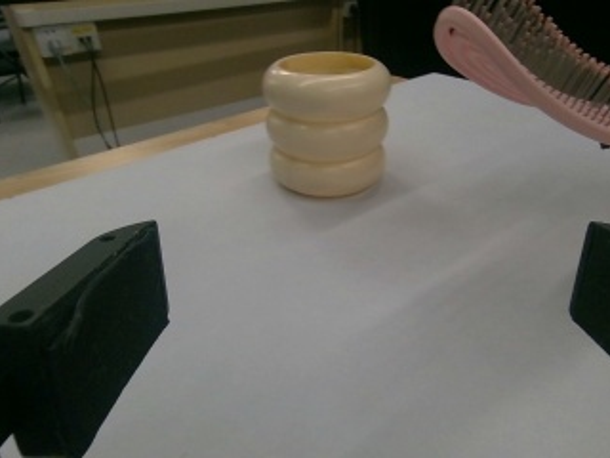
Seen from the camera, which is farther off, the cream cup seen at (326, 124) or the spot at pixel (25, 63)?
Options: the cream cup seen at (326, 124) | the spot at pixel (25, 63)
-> the spot at pixel (25, 63)
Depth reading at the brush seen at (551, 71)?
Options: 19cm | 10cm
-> 19cm
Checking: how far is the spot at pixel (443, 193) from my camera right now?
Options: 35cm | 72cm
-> 35cm
